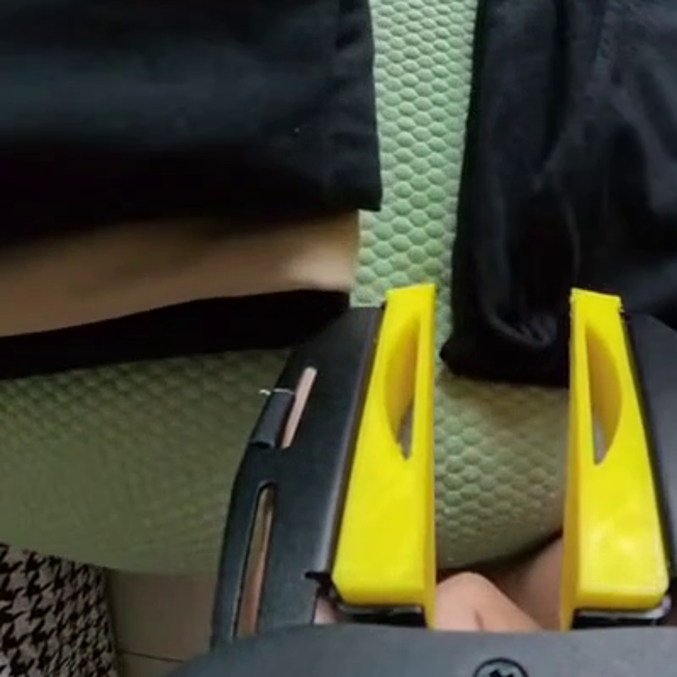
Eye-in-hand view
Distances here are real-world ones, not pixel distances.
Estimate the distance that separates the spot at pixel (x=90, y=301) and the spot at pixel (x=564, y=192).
The distance from the spot at pixel (x=90, y=301) to the spot at pixel (x=564, y=192) is 19.5 centimeters.
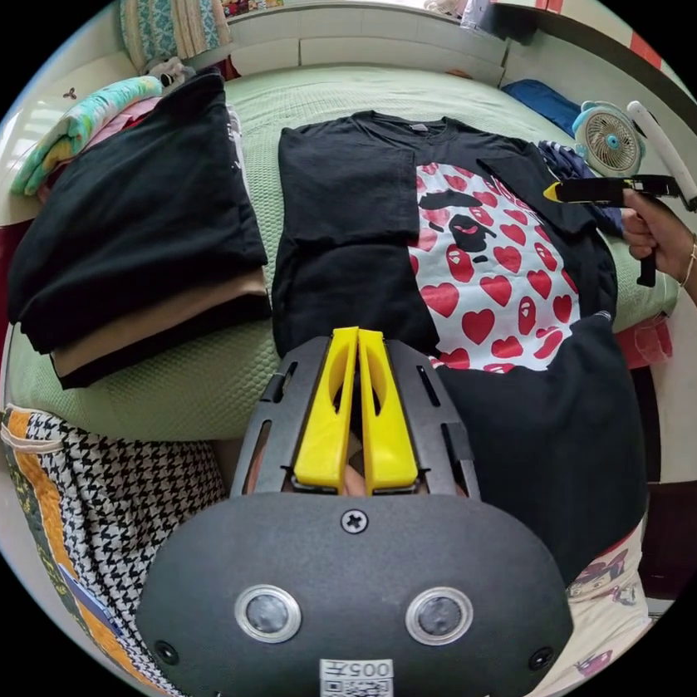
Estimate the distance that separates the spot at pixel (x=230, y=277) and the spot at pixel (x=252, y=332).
The distance from the spot at pixel (x=230, y=277) to the spot at pixel (x=252, y=332) is 6.9 centimeters.
